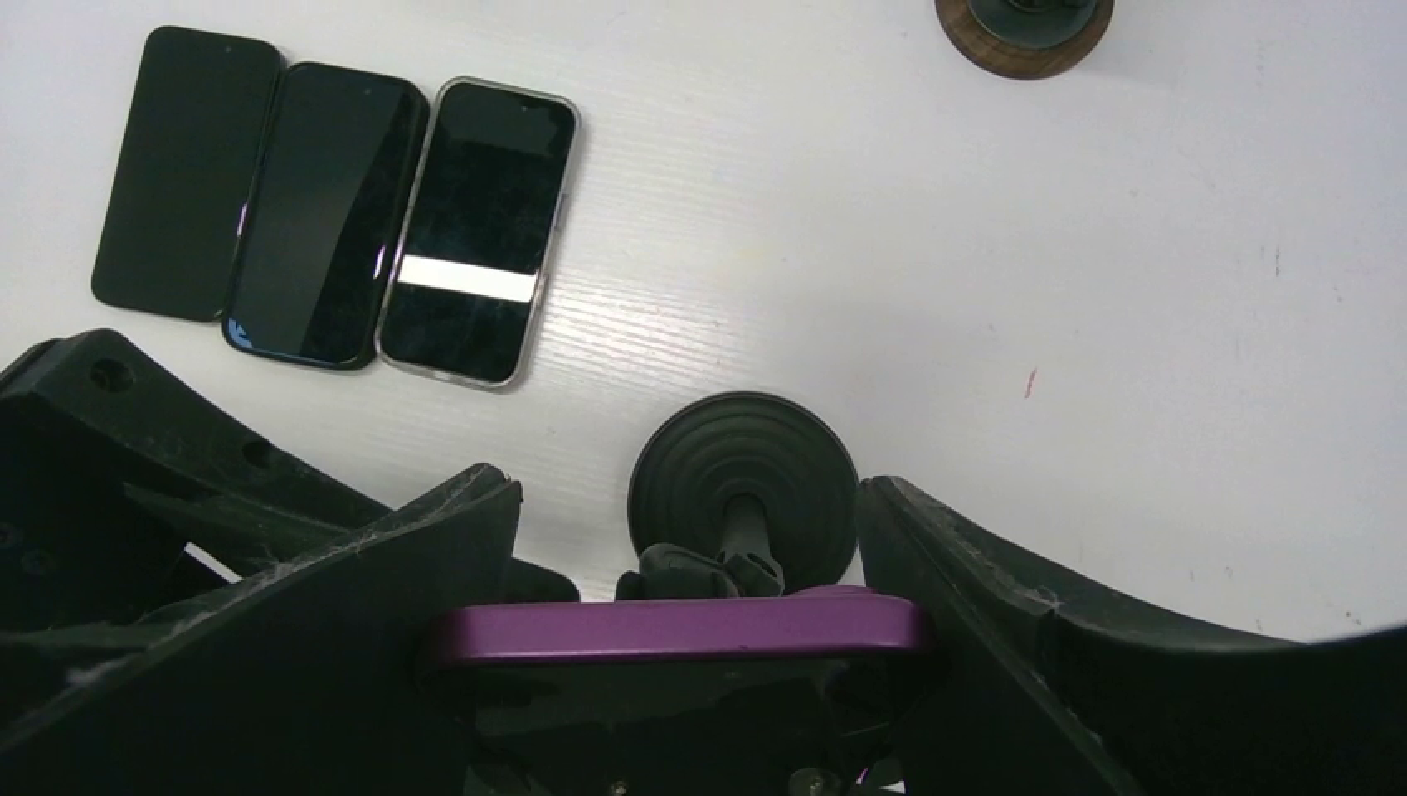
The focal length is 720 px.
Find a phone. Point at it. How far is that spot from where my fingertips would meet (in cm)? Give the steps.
Where the fingertips would meet: at (686, 482), depth ~ 14.9 cm
Phone: at (495, 165), depth ~ 36.0 cm
Forward = object depth - fingertip depth = 36.0 - 14.9 = 21.1 cm
Right of the fingertips ~ -10.0 cm
Down from the fingertips ~ -13.4 cm
Straight-line distance = sqrt(forward**2 + right**2 + down**2) = sqrt(21.1**2 + (-10.0)**2 + (-13.4)**2) = 26.9 cm
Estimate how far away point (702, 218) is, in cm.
36.8
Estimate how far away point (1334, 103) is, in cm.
37.7
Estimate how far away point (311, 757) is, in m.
0.069
